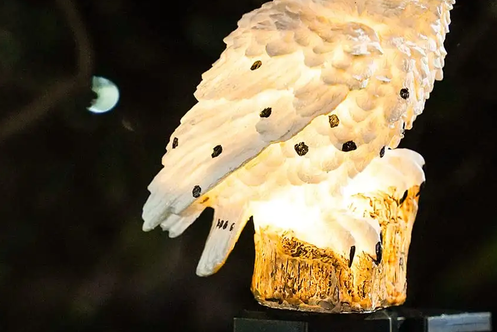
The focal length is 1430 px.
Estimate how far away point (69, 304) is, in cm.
69.2
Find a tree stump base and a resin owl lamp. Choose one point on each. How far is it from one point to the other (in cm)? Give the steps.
Tree stump base: at (331, 268), depth: about 51.0 cm
Resin owl lamp: at (321, 112), depth: about 49.9 cm
Difference in the image plane: about 5.5 cm
Depth difference = 51.0 - 49.9 = 1.1 cm
Total distance = sqrt(difference in the image plane^2 + depth difference^2) = sqrt(5.5^2 + 1.1^2) = 5.6 cm
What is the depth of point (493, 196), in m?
0.69
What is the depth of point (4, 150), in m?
0.69
